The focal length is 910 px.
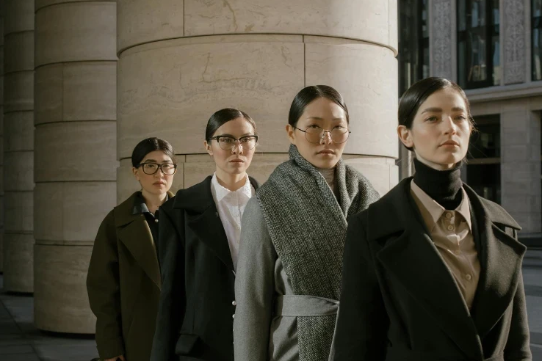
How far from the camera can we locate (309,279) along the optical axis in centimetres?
296

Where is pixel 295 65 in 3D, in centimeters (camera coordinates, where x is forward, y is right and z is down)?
(523, 14, -66)

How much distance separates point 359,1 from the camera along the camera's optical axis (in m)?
5.40

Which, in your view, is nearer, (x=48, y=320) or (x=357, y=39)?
(x=357, y=39)

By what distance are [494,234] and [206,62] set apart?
3.07 m

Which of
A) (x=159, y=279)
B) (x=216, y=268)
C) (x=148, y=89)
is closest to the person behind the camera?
(x=216, y=268)

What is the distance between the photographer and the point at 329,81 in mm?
5283

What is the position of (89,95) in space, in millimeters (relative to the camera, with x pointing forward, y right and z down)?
(11108, -2225, -1043)

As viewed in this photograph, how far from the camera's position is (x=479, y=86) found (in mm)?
37467

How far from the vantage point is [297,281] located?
9.73ft

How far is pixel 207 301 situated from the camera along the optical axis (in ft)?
11.6

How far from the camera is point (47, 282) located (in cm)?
1126

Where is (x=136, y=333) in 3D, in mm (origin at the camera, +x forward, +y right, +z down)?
(4644, -690, 788)

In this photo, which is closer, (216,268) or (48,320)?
(216,268)

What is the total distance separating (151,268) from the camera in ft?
15.4

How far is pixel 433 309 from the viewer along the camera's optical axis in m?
2.35

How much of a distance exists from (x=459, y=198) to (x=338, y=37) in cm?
294

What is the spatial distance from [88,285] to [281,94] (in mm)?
1535

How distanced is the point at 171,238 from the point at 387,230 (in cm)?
152

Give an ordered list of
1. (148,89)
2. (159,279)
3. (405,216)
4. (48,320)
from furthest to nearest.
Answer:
(48,320) > (148,89) > (159,279) > (405,216)

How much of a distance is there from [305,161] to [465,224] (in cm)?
76

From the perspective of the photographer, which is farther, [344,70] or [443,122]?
[344,70]

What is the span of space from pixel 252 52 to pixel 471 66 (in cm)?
3384
